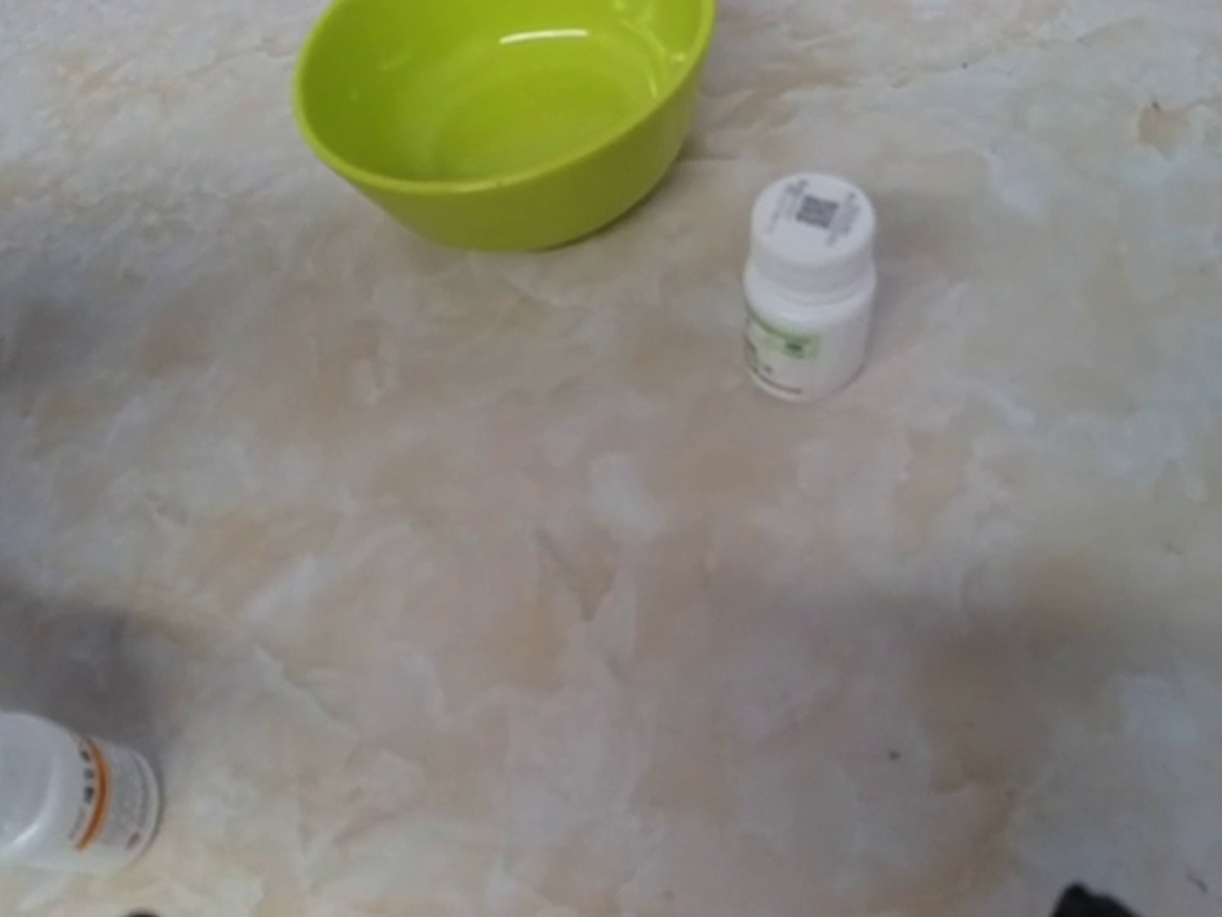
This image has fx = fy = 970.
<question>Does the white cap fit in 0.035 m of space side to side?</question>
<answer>Yes</answer>
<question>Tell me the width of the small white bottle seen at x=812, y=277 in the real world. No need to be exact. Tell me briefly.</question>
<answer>0.03 m, roughly.</answer>
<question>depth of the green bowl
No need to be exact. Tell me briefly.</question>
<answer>Its depth is about 0.28 m.</answer>
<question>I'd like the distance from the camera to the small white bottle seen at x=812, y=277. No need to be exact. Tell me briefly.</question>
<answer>Looks like 0.19 m.</answer>
